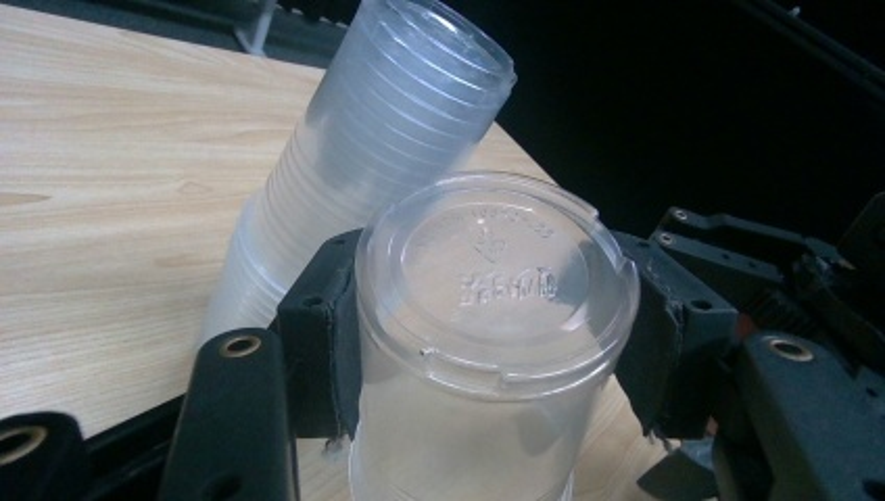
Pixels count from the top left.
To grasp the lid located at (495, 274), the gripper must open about 52 millimeters.
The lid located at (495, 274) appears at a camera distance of 91 millimeters.
